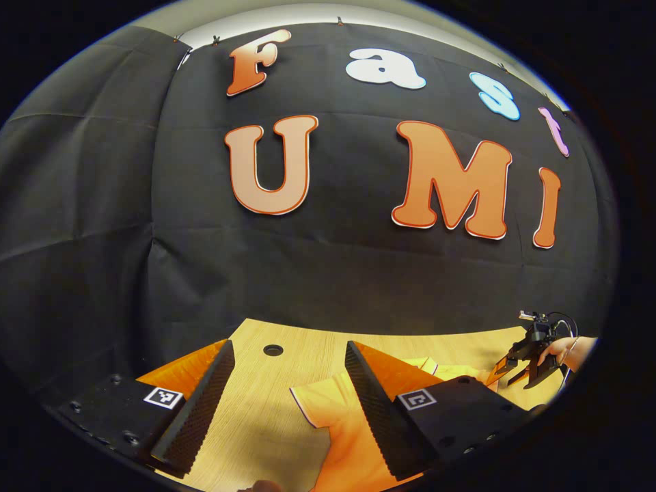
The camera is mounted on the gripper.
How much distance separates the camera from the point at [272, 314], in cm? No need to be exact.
That's 67 cm.
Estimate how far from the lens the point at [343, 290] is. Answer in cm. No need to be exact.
That's 63 cm.
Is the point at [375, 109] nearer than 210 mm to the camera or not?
no
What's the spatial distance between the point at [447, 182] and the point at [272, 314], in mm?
Estimated: 688 mm.
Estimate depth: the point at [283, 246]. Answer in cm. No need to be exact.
Depth: 62 cm.
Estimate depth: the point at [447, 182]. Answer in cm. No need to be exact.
Estimated at 49 cm.
